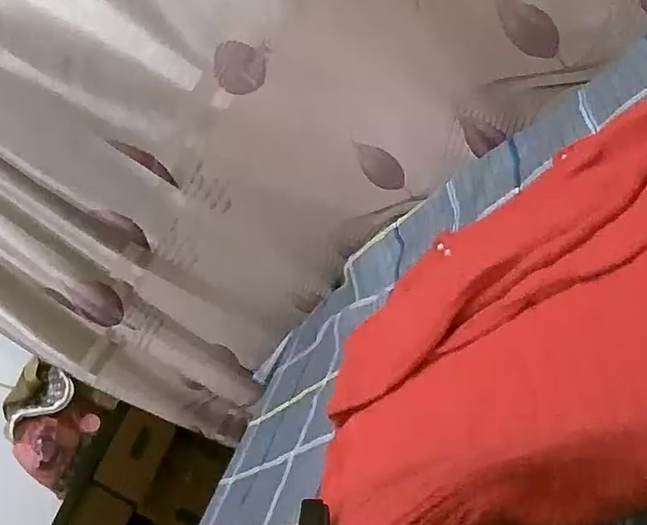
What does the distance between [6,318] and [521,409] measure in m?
1.305

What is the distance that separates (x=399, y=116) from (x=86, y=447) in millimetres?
1144

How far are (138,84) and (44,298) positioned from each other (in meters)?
0.753

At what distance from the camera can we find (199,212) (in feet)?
2.689

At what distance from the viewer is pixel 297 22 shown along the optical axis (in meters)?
0.576

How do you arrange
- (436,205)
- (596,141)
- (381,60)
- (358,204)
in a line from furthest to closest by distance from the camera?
(358,204) > (436,205) > (381,60) > (596,141)

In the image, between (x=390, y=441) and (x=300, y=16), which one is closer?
(x=390, y=441)

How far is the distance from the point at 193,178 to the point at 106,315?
1.458 feet

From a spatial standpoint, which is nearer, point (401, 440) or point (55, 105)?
point (401, 440)

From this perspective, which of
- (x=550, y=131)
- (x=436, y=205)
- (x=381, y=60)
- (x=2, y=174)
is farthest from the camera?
(x=2, y=174)

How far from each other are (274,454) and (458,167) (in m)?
0.438

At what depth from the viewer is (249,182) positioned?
763 mm

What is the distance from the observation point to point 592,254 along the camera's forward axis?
310 mm

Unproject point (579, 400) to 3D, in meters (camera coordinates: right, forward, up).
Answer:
(0.134, 0.243, -0.067)

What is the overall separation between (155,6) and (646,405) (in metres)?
0.679

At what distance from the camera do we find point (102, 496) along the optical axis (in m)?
1.129

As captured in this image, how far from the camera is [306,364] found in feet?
2.492

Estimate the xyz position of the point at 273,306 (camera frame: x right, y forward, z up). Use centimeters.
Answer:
(-9.0, 95.1, -8.0)

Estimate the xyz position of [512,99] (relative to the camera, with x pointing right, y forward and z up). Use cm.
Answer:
(21.1, 55.7, 19.6)

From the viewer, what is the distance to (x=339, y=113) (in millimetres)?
660

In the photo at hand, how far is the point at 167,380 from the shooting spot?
124.4 cm

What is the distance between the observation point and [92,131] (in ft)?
2.466

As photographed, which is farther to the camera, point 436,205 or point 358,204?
point 358,204
